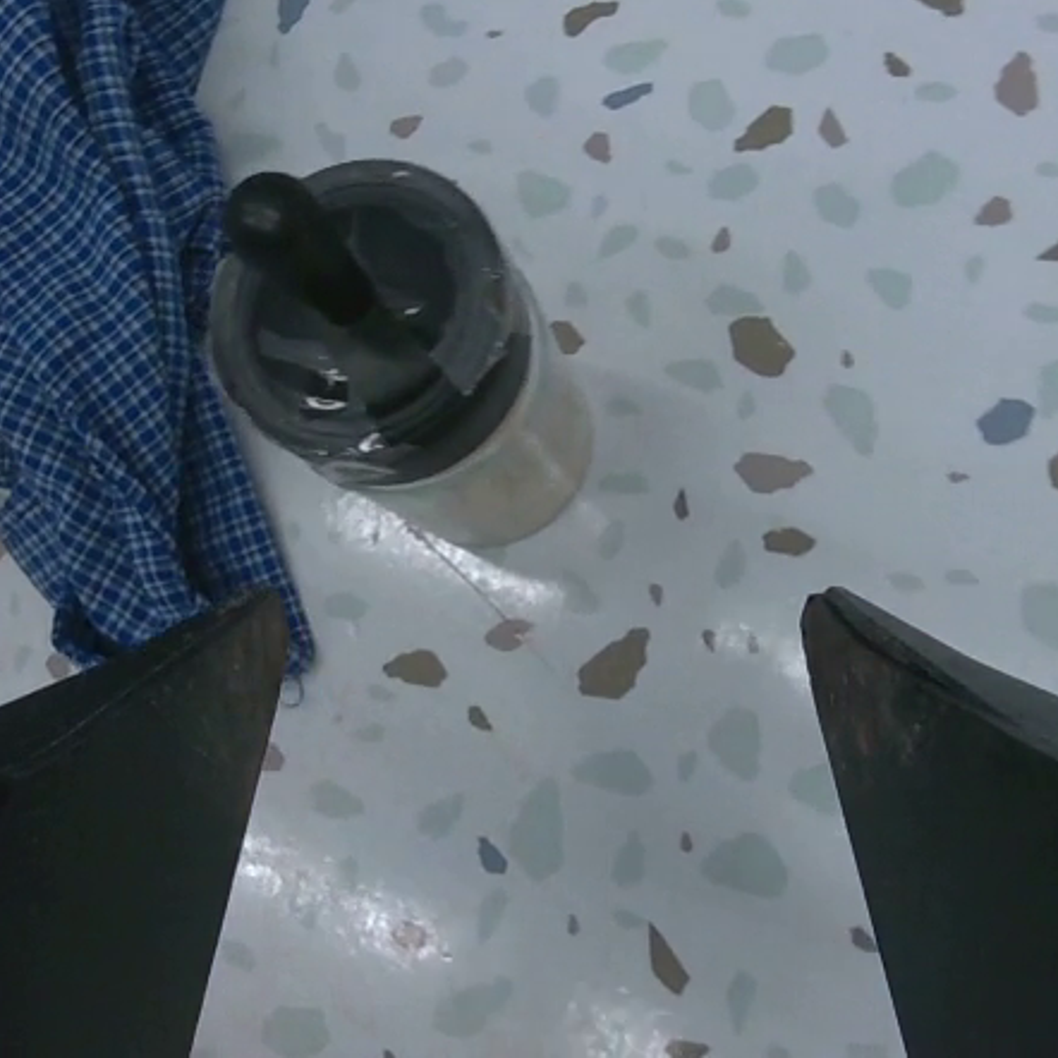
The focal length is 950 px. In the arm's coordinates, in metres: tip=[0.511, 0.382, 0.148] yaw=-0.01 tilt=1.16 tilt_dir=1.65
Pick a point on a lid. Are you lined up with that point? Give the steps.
Lid: pixel (367, 317)
Going straight down, the gripper lands at: (627, 679)
Offset right in the picture ~ -0.035 m
Offset up in the picture ~ 0.057 m
Picture right, in the arm's axes = (cos(yaw), sin(yaw)) = (cos(-0.01), sin(-0.01)) = (1.000, -0.010)
Picture up, in the arm's axes = (-sin(yaw), cos(yaw)) = (0.010, 1.000)
Move = offset right * picture right + offset up * picture up = -0.035 * (1.000, -0.010) + 0.057 * (0.010, 1.000) = (-0.034, 0.057) m
Target = tip + move = (0.511, 0.382) + (-0.034, 0.057) = (0.477, 0.439) m
Distance to move = sqrt((-0.034)**2 + 0.057**2) = 0.066 m
Lined up (within 0.02 m)? 0.066 >= 0.02, so no
